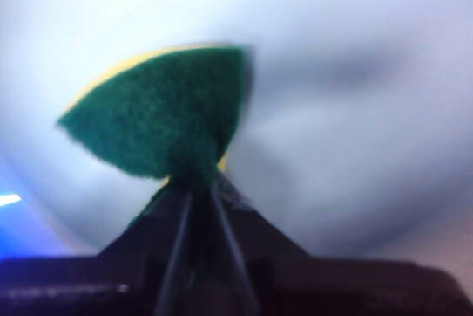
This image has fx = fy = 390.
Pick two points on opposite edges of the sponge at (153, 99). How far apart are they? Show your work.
Physical size ≈ 5.2 cm
Opposite edges: (135, 175), (165, 51)
Size in the image = √((165 - 135)² + (175 - 51)²) = 128 px
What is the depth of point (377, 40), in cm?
16.2
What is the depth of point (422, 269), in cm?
5.8
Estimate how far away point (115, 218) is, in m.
0.21
